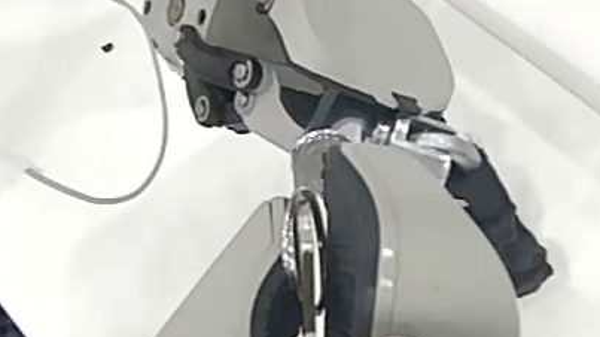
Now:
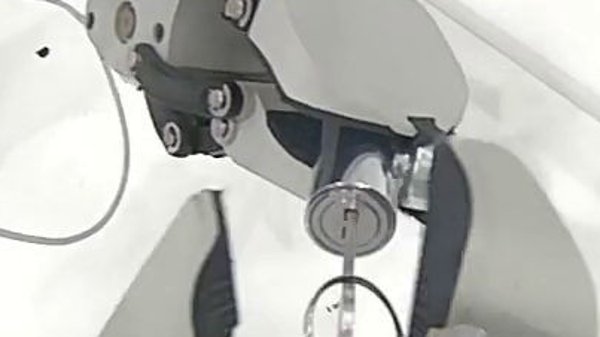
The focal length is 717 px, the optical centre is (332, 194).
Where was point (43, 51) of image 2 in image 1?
[108, 47]
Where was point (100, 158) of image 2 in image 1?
[154, 146]
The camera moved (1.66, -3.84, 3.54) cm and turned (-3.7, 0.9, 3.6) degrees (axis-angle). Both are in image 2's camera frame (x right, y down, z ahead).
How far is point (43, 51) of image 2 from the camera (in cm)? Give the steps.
Match in image 1: (108, 47)
Lens distortion: small
With the camera's turn undone = (108, 47) rotated by (3.7, -0.9, -3.6) degrees = (82, 12)
Disparity in x = 82 - 43 = 39 px
Pixels from centre = 82 - 332 = -250 px
Depth = (focal length * move right - pixels from centre * move ahead) / disparity = (717 * 1.66 - (-250) * 3.54) / 39 = (1190.22 - (-885)) / 39 = 2075.22 / 39 = 53.2 cm
